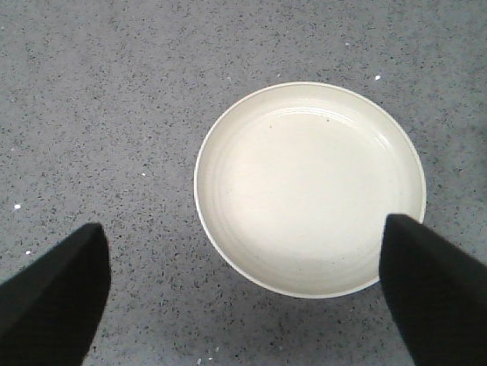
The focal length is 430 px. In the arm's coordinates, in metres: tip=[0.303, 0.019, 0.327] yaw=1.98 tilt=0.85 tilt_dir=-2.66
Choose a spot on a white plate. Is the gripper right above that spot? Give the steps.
White plate: at (304, 165)
Going straight down, the gripper lands at: (261, 319)
Gap right in the image ≈ 0.042 m
Gap up in the image ≈ 0.126 m
Image right, in the arm's axes = (cos(yaw), sin(yaw)) = (cos(1.98), sin(1.98)) = (-0.398, 0.917)
Image up, in the arm's axes = (-sin(yaw), cos(yaw)) = (-0.917, -0.398)
Move = gap right × image right + gap up × image up = 0.042 × (-0.398, 0.917) + 0.126 × (-0.917, -0.398) = (-0.132, -0.012) m
Goal = tip + move = (0.303, 0.019) + (-0.132, -0.012) = (0.171, 0.007) m
Length of the move = √((-0.132)² + (-0.012)²) = 0.133 m
Lined up (within 0.02 m)? 0.133 ≥ 0.02, so no
